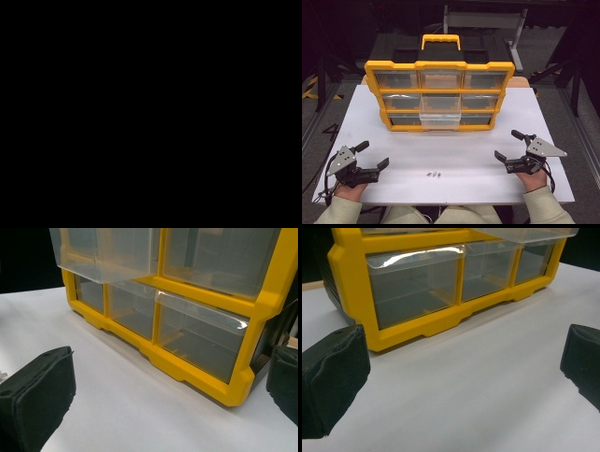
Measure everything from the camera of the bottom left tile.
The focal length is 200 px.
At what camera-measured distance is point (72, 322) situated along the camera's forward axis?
0.397 meters

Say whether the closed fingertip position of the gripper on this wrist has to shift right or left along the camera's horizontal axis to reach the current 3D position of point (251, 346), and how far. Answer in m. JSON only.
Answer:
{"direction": "right", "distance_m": 0.083}

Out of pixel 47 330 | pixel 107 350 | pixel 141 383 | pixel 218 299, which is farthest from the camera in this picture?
pixel 47 330

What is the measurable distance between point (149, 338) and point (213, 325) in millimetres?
113

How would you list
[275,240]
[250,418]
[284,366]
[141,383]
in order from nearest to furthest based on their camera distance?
[284,366], [275,240], [250,418], [141,383]

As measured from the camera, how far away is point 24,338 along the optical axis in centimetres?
33.0

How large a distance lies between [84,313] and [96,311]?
0.026 metres

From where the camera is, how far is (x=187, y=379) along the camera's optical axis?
0.245m

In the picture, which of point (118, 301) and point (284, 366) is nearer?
point (284, 366)

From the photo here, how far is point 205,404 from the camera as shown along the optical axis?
0.749 feet

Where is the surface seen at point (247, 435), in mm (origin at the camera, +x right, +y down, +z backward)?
(97, 94, -196)

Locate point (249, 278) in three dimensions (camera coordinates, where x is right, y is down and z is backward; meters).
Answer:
(0.087, -0.053, -0.172)

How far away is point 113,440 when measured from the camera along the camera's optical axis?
18.4 centimetres

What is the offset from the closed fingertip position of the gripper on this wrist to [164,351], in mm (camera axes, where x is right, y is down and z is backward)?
(10, 7, -162)

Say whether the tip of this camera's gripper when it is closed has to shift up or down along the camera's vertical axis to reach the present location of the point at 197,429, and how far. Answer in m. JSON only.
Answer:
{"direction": "down", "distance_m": 0.080}

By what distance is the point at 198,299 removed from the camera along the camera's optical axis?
207 millimetres

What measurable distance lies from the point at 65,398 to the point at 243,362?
16.5 centimetres

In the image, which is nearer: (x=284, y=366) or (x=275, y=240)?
(x=284, y=366)

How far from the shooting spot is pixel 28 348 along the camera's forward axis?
306 mm

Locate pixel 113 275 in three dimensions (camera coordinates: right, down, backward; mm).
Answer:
(-37, -67, -210)

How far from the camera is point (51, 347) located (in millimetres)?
311

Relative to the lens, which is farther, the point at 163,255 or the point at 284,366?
the point at 163,255

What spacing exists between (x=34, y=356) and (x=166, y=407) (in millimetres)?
202

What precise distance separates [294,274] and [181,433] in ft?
0.547

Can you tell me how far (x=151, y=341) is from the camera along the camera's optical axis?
0.962 ft

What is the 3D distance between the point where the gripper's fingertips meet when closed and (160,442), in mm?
112

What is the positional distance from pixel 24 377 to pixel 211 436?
0.596 ft
